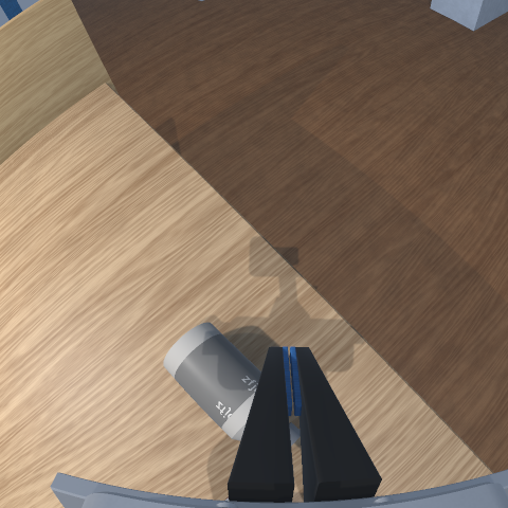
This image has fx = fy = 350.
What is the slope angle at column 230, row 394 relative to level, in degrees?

0 degrees

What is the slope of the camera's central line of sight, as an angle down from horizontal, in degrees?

64 degrees

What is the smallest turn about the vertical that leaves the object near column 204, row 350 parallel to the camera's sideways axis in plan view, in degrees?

45 degrees

